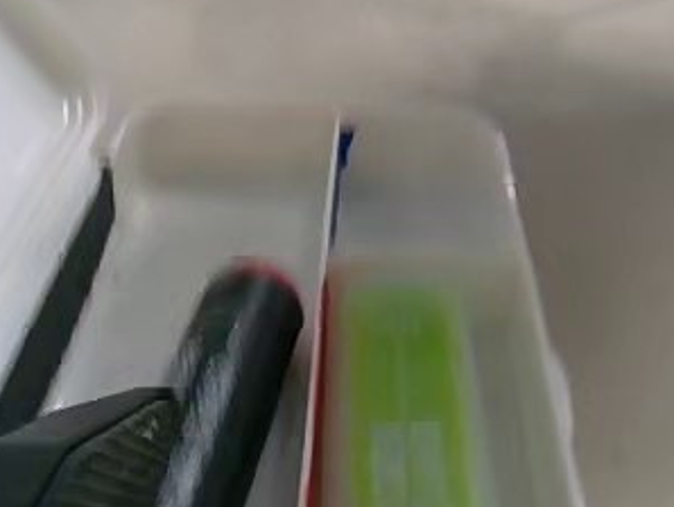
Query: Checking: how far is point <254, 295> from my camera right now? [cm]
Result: 16.7
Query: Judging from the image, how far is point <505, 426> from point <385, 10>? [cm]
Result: 20.3
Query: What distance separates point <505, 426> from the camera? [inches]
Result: 5.9
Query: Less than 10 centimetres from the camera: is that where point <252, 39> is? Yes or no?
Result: no
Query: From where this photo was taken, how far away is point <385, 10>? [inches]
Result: 12.6
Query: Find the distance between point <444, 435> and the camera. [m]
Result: 0.133
